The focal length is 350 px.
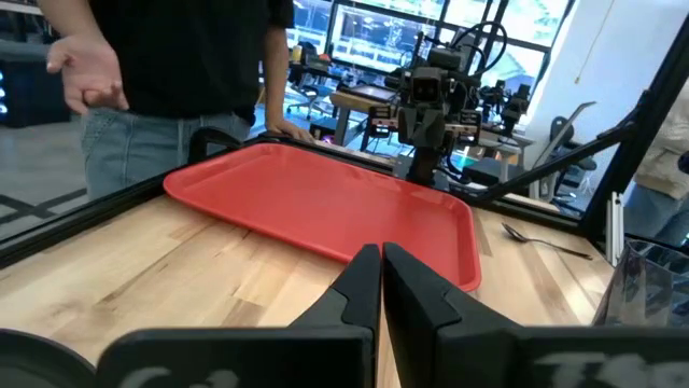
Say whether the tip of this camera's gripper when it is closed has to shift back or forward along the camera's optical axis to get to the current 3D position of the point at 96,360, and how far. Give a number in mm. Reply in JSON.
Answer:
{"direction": "forward", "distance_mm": 140}

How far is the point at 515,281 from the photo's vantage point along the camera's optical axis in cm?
48.7

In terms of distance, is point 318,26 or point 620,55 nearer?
point 620,55

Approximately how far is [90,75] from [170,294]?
398 mm

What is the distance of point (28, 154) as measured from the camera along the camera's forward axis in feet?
7.69

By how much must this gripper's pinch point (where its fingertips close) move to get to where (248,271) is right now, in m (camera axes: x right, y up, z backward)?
(-0.119, -0.061, -0.272)

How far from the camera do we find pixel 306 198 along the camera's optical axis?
587 millimetres

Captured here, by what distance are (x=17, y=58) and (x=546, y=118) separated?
15.495 ft

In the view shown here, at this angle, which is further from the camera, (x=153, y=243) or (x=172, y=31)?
(x=172, y=31)

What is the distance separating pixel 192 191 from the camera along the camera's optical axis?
1.693 ft

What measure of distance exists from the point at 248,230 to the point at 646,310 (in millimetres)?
471

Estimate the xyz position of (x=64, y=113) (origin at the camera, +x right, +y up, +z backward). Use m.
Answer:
(-2.475, 0.732, -3.006)

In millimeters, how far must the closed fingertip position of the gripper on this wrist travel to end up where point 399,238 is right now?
427

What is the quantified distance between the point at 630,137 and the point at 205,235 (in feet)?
2.42

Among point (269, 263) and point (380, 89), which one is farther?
point (380, 89)

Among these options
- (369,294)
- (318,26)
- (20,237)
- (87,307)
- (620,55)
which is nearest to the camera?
(369,294)

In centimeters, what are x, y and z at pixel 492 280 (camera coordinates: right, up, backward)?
(19.8, -11.4, -47.7)

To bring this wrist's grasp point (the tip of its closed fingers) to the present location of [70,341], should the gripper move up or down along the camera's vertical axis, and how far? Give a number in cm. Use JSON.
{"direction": "down", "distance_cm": 8.8}

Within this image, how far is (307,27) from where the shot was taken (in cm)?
422.8

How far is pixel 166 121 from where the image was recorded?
670mm

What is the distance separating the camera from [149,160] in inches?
27.06

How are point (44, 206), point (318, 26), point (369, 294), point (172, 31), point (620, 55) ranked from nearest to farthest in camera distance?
point (369, 294)
point (172, 31)
point (44, 206)
point (620, 55)
point (318, 26)

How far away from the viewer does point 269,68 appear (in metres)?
0.83

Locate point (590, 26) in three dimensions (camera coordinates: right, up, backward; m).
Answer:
(2.390, 1.688, -3.399)

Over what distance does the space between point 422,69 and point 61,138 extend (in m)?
3.20

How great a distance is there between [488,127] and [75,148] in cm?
295.0

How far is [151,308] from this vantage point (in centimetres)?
30.3
